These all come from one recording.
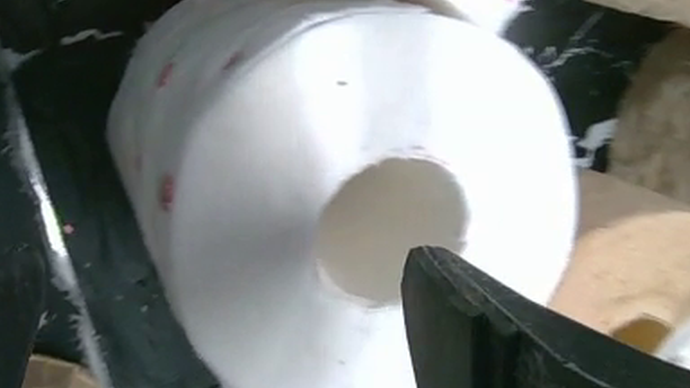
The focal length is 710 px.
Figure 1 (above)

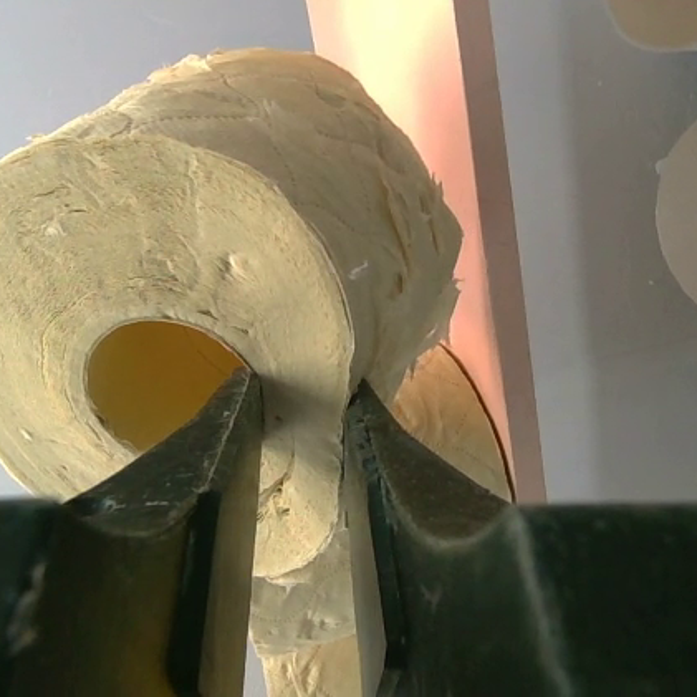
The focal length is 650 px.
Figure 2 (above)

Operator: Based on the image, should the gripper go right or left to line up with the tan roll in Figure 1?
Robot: Right.
